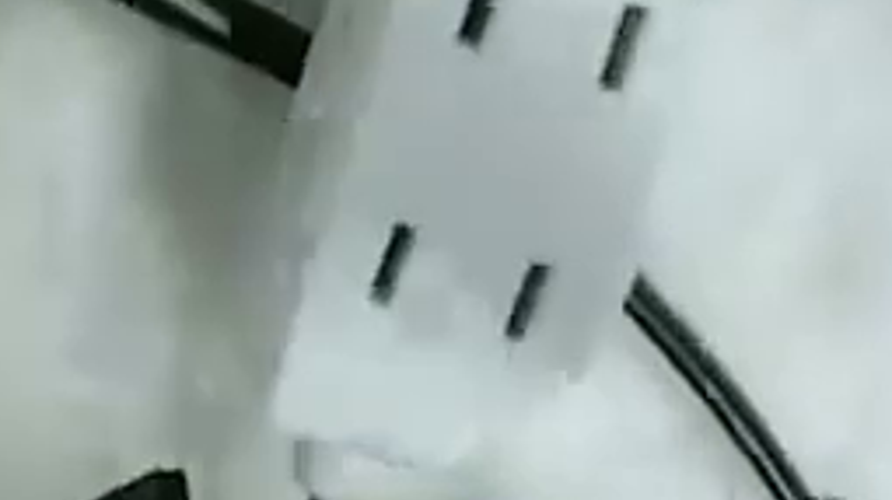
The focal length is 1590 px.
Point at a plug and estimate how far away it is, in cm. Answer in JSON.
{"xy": [501, 43], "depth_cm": 12.4}
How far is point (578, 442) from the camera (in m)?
0.167
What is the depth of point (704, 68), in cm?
14.9
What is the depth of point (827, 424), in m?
0.165
